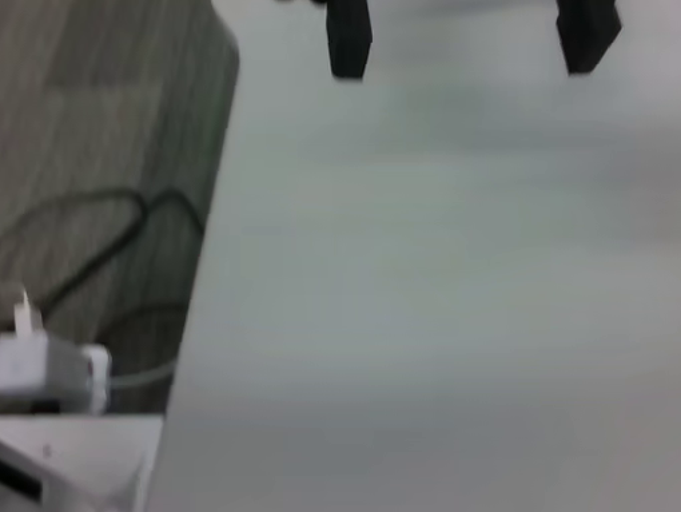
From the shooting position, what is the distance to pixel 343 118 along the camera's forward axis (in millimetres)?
345

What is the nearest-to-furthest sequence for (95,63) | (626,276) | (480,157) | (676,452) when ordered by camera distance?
(676,452) < (626,276) < (480,157) < (95,63)

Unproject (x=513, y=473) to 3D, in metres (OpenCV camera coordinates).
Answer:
(0.054, 0.067, 0.251)

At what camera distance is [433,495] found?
0.25 meters

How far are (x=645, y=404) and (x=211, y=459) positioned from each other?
142 mm

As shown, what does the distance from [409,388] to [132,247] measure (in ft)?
3.80

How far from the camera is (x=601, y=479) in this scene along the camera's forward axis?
0.24 m

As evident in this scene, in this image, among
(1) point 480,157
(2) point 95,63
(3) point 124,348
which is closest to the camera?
(1) point 480,157

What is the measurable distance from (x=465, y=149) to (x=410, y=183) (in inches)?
1.06

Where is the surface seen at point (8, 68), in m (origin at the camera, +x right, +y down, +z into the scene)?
(-0.670, -0.380, 1.682)

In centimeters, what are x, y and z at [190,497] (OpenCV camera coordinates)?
(-4.9, 7.8, 26.9)

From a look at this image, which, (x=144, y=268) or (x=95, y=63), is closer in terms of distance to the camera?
(x=144, y=268)

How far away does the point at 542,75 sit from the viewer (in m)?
0.34

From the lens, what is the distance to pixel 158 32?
1.65 meters

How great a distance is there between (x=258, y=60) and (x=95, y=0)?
1.52 metres

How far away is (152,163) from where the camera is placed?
1.46 metres

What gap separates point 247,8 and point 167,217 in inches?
40.31

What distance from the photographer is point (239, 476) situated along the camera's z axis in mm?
270

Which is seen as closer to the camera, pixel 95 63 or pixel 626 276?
pixel 626 276

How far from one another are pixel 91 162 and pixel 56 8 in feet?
1.53

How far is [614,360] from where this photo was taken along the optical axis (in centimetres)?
26.3

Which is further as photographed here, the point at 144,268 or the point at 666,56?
the point at 144,268

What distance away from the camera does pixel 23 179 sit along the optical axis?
1.50 m
